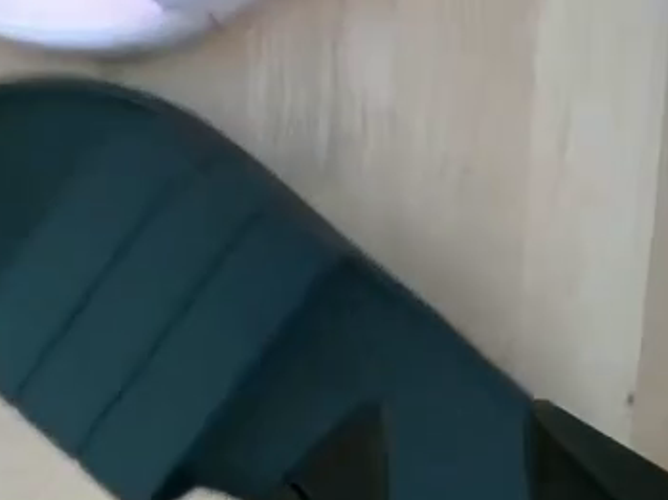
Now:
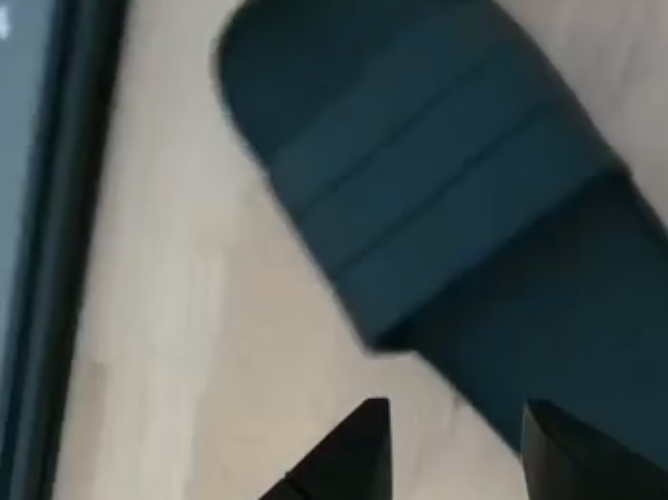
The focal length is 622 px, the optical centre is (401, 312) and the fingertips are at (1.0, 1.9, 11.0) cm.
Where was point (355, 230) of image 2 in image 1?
[87, 394]
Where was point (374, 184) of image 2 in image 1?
[92, 340]
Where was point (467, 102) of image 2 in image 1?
[175, 226]
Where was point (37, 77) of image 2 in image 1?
out of view
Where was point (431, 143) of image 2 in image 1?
[145, 279]
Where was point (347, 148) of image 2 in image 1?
[49, 306]
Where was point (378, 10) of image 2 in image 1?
[50, 138]
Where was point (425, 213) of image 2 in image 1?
[160, 357]
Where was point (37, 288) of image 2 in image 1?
out of view
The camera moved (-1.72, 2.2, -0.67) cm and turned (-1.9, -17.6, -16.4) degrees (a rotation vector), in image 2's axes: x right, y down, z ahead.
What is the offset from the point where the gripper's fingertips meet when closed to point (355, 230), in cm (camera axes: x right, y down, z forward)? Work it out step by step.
In image 1: (87, 394)
Lens distortion: small
Corrected for the turn = (87, 394) rotated by (1.9, 17.6, 16.4) degrees = (292, 309)
Shift in y = 309 - 230 = 79 px
Pixels from centre = 309 - 312 = -3 px
Depth = (focal length × move down - pixels from centre × move ahead) / shift = (622 × 2.2 - (-3) × (-0.67)) / 79 = (1368.4 - 2.01) / 79 = 1366.39 / 79 = 17.3 cm
Right of the camera = (x - centre x) × depth / focal length = (355 - 401) × 17.3 / 622 = -1.3 cm
Down from the camera = (y - centre y) × depth / focal length = (230 - 312) × 17.3 / 622 = -2.3 cm
Offset = (right, down, depth) - fingertips = (-1.3, -2.3, 17.3) - (1.0, 1.9, 11.0) = (-2.3, -4.2, 6.3) cm
Would closing now pinch that exact spot? no
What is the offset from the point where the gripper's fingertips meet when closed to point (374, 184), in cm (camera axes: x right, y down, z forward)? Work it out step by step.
In image 1: (92, 340)
Lens distortion: small
Corrected for the turn = (92, 340) rotated by (1.9, 17.6, 16.4) degrees = (309, 263)
Shift in y = 263 - 184 = 79 px
Pixels from centre = 263 - 312 = -49 px
Depth = (focal length × move down - pixels from centre × move ahead) / shift = (622 × 2.2 - (-49) × (-0.67)) / 79 = (1368.4 - 32.83) / 79 = 1335.57 / 79 = 16.9 cm
Right of the camera = (x - centre x) × depth / focal length = (374 - 401) × 16.9 / 622 = -0.7 cm
Down from the camera = (y - centre y) × depth / focal length = (184 - 312) × 16.9 / 622 = -3.5 cm
Offset = (right, down, depth) - fingertips = (-0.7, -3.5, 16.9) - (1.0, 1.9, 11.0) = (-1.7, -5.4, 5.9) cm
Would closing now pinch that exact spot? no
